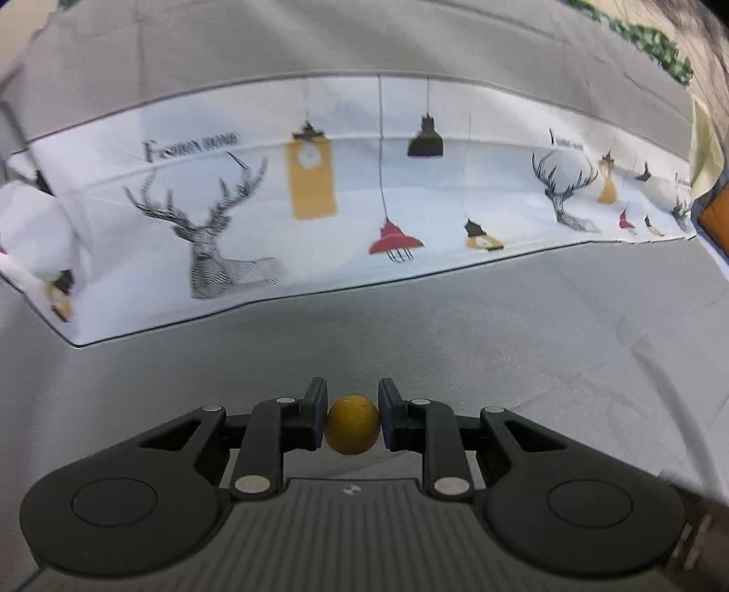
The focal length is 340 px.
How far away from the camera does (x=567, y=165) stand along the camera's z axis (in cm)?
50.8

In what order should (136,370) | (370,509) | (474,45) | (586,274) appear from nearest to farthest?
(370,509) < (136,370) < (474,45) < (586,274)

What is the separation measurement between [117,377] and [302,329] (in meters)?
0.238

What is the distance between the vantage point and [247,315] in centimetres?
40.1

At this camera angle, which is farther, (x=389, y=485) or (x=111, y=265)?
(x=111, y=265)

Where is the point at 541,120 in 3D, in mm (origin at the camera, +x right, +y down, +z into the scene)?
(321, -315, 456)

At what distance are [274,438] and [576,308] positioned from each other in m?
0.499

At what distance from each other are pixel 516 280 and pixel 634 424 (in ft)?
0.904

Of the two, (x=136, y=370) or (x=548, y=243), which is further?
(x=548, y=243)

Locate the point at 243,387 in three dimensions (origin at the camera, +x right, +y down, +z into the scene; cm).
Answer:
(-11.7, 8.9, 33.7)

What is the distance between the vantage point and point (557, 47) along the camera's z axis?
0.384 m

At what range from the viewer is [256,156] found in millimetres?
411

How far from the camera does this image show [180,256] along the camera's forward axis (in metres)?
0.422

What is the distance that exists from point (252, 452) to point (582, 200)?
73.0 centimetres

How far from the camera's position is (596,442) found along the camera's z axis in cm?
29.3

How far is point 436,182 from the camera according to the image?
0.488 meters

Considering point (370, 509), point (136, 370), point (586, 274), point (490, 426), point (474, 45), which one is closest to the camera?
point (370, 509)

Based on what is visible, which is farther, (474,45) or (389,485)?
(474,45)

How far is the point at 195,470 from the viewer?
6.3cm

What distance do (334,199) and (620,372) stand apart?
47.7 centimetres

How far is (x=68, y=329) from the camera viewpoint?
31.1 cm

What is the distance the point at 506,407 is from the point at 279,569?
35.1cm

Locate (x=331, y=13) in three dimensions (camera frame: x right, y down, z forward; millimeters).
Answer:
(-31, -378, 320)
